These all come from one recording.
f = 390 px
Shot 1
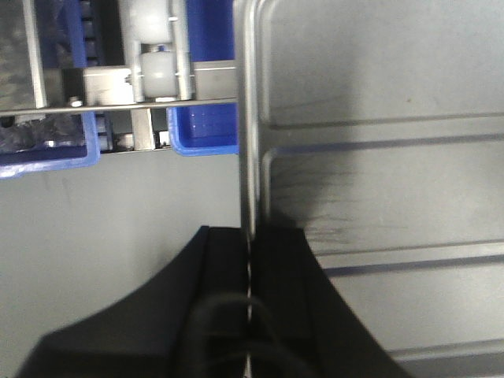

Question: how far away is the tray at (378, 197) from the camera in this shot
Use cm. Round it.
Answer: Estimated at 13 centimeters.

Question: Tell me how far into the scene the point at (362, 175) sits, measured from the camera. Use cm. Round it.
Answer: 13 centimeters or so.

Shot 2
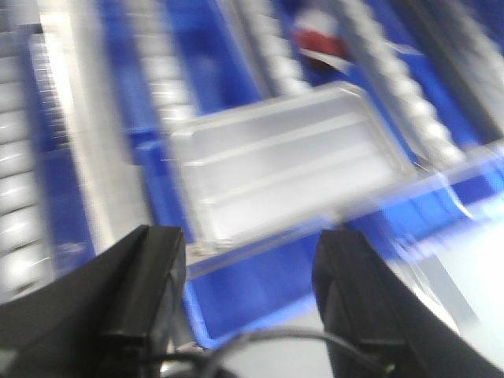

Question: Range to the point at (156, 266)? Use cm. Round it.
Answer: Its depth is about 10 centimeters.

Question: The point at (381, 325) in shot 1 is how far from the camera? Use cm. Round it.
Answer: 14 centimeters, roughly.

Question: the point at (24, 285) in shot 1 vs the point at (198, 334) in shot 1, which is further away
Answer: The point at (24, 285) in shot 1 sits farther back.

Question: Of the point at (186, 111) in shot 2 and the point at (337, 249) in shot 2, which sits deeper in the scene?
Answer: The point at (186, 111) in shot 2 sits farther back.

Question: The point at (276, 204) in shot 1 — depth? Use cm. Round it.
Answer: Depth: 12 centimeters.

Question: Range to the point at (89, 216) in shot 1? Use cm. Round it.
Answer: Estimated at 93 centimeters.

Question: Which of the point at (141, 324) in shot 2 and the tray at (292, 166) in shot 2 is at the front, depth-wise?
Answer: The nearer one is the point at (141, 324) in shot 2.

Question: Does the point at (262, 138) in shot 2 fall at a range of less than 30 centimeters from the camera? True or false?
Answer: False

